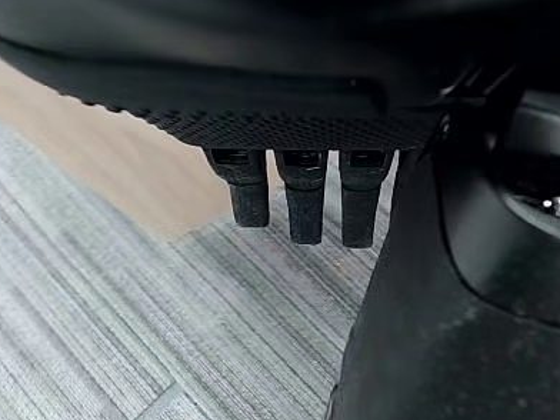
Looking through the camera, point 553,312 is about 5.2 centimeters away.
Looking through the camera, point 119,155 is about 39.9 centimeters away.
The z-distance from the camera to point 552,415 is 6.1 centimeters.
